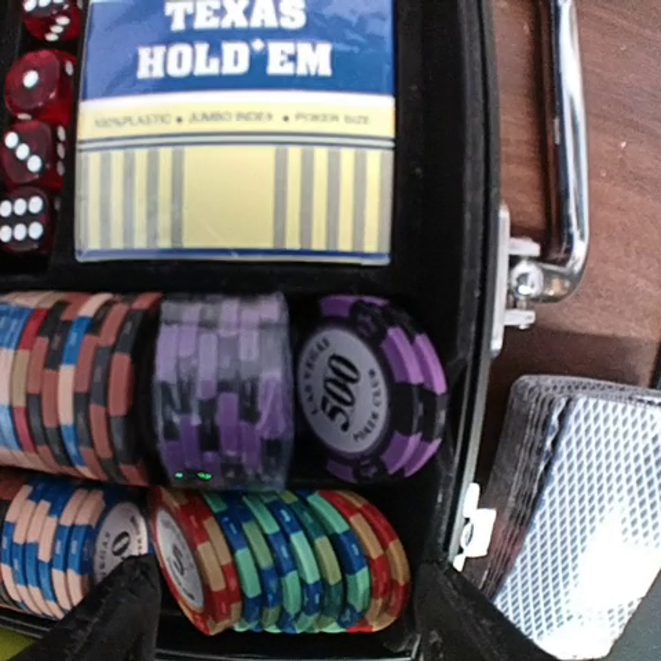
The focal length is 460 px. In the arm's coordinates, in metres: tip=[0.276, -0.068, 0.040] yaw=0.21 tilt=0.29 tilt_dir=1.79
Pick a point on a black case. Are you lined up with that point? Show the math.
Black case: pixel (439, 276)
Where the gripper would land: (287, 580)
Error right in the picture: about 0.028 m
Error up in the picture: about 0.066 m
Picture right, in the arm's axes = (cos(yaw), sin(yaw)) = (cos(0.21), sin(0.21)) = (0.978, 0.208)
Picture up, in the arm's axes = (-sin(yaw), cos(yaw)) = (-0.208, 0.978)
Move = error right * picture right + error up * picture up = 0.028 * (0.978, 0.208) + 0.066 * (-0.208, 0.978) = (0.014, 0.070) m
Target = tip + move = (0.276, -0.068) + (0.014, 0.070) = (0.290, 0.002) m
Distance to move = sqrt(0.014^2 + 0.070^2) = 0.071 m
Lined up (within 0.02 m)? 0.071 >= 0.02, so no
